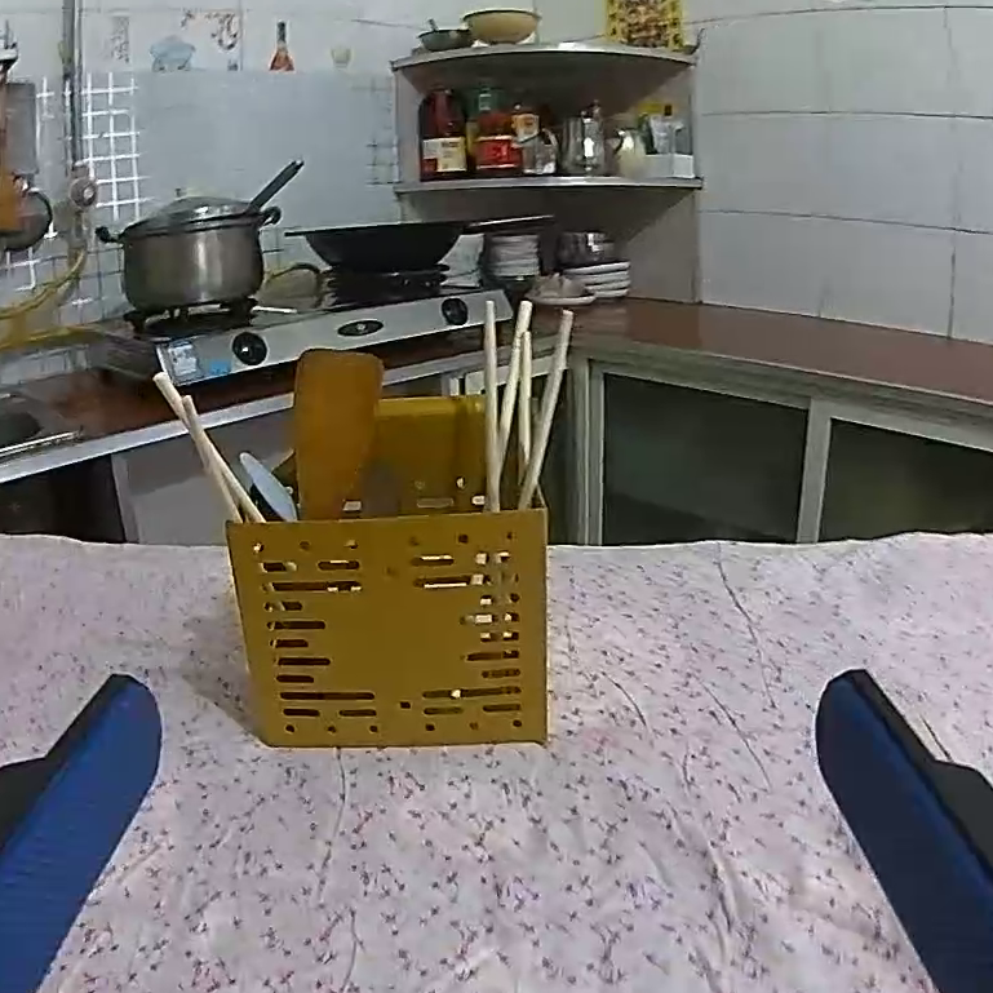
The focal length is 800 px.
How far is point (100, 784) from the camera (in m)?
0.090
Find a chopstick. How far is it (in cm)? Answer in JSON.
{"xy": [239, 506], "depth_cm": 38.0}
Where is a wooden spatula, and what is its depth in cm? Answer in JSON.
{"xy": [333, 385], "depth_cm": 41.0}
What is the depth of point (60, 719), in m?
0.403
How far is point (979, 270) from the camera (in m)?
1.416
